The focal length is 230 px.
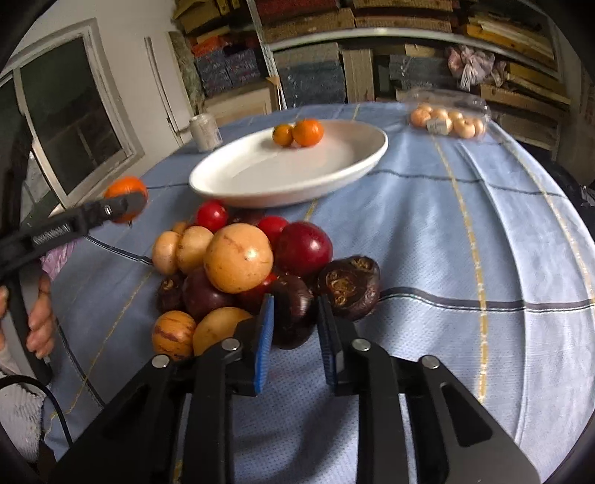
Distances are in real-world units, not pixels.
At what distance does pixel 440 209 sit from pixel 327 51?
51.03 inches

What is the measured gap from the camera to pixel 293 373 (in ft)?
0.39

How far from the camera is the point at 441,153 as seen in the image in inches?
10.21

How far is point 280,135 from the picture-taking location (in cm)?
33.8

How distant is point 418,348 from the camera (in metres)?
0.11

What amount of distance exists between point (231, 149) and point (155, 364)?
0.35 metres

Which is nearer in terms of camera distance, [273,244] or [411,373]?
[411,373]

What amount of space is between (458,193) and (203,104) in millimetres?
1700

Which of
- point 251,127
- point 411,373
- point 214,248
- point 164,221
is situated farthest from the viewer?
point 251,127

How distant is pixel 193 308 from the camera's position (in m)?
0.14

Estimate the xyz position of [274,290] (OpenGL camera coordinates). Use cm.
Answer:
(-1.1, -2.5, -12.7)

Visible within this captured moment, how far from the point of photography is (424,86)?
85.5 centimetres

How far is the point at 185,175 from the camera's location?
402 mm

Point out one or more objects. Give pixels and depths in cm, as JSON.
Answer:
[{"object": "yellow fruits", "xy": [238, 257], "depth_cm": 12.4}, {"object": "brown wrinkled fruit", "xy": [350, 287], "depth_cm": 13.2}, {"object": "dark purple fruit", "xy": [294, 315], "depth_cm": 11.5}]

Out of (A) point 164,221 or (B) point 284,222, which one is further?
(A) point 164,221

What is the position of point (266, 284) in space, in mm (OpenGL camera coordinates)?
(-16, -23, -136)

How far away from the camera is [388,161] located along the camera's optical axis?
263 millimetres

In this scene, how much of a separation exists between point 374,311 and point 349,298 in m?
0.02
